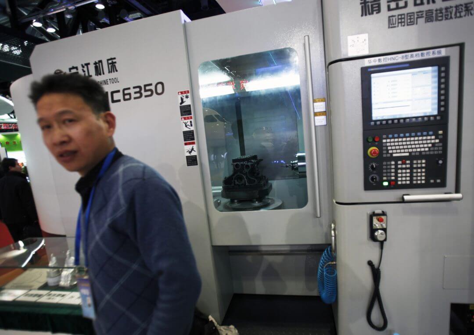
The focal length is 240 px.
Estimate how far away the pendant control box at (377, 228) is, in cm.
143.2
